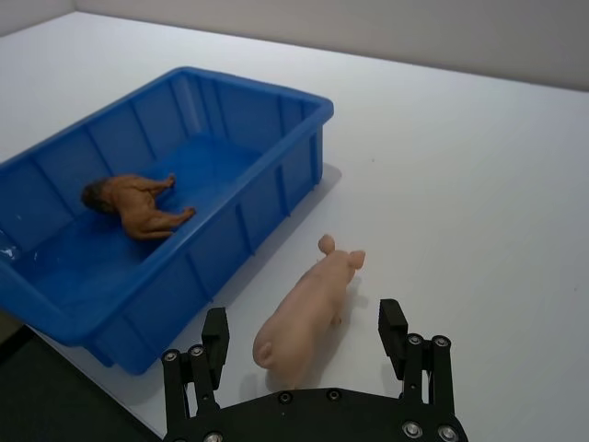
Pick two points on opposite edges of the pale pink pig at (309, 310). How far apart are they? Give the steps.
Actual size ≈ 8.3 cm
Opposite edges: (270, 372), (348, 251)
Size in pixels = √((348 − 270)² + (372 − 251)²) = 144 px
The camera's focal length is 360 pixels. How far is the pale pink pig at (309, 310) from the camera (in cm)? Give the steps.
Depth = focal length × actual size ÷ size in pixels = 360 × 8.3 ÷ 144 = 20.8 cm
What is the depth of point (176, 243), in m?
0.195
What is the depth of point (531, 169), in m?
0.319
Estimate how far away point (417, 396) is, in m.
0.129
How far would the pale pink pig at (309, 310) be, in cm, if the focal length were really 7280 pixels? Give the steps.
Depth = focal length × actual size ÷ size in pixels = 7280 × 8.3 ÷ 144 = 419.6 cm
